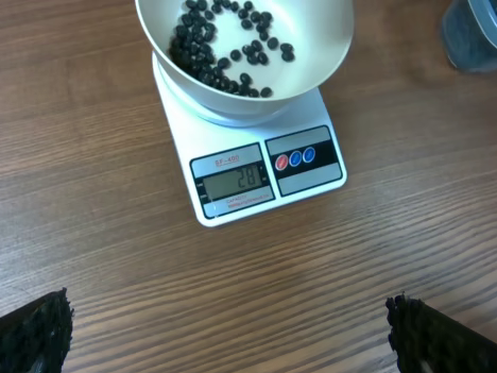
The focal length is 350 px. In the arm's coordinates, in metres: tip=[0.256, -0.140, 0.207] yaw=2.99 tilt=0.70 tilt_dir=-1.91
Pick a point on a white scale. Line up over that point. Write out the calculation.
White scale: at (260, 164)
Going straight down, the gripper lands at: (198, 284)
Error right in the image ≈ 0.053 m
Error up in the image ≈ 0.108 m
Image right, in the arm's axes = (cos(yaw), sin(yaw)) = (cos(2.99), sin(2.99)) = (-0.989, 0.151)
Image up, in the arm's axes = (-sin(yaw), cos(yaw)) = (-0.151, -0.989)
Move = error right × image right + error up × image up = 0.053 × (-0.989, 0.151) + 0.108 × (-0.151, -0.989) = (-0.069, -0.099) m
Target = tip + move = (0.256, -0.140) + (-0.069, -0.099) = (0.187, -0.239) m
Distance to move = √((-0.069)² + (-0.099)²) = 0.121 m
Already lined up (within 0.02 m)? 0.121 ≥ 0.02, so no
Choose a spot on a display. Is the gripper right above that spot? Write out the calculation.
Display: at (236, 181)
Going straight down, the gripper lands at: (198, 284)
Error right in the image ≈ 0.031 m
Error up in the image ≈ 0.091 m
Image right, in the arm's axes = (cos(yaw), sin(yaw)) = (cos(2.99), sin(2.99)) = (-0.989, 0.151)
Image up, in the arm's axes = (-sin(yaw), cos(yaw)) = (-0.151, -0.989)
Move = error right × image right + error up × image up = 0.031 × (-0.989, 0.151) + 0.091 × (-0.151, -0.989) = (-0.044, -0.085) m
Target = tip + move = (0.256, -0.140) + (-0.044, -0.085) = (0.212, -0.225) m
Distance to move = √((-0.044)² + (-0.085)²) = 0.096 m
Lined up (within 0.02 m)? 0.096 ≥ 0.02, so no
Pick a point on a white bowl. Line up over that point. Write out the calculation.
White bowl: at (312, 24)
Going straight down, the gripper lands at: (198, 284)
Error right in the image ≈ 0.092 m
Error up in the image ≈ 0.228 m
Image right, in the arm's axes = (cos(yaw), sin(yaw)) = (cos(2.99), sin(2.99)) = (-0.989, 0.151)
Image up, in the arm's axes = (-sin(yaw), cos(yaw)) = (-0.151, -0.989)
Move = error right × image right + error up × image up = 0.092 × (-0.989, 0.151) + 0.228 × (-0.151, -0.989) = (-0.125, -0.212) m
Target = tip + move = (0.256, -0.140) + (-0.125, -0.212) = (0.131, -0.352) m
Distance to move = √((-0.125)² + (-0.212)²) = 0.246 m
Already lined up (within 0.02 m)? 0.246 ≥ 0.02, so no
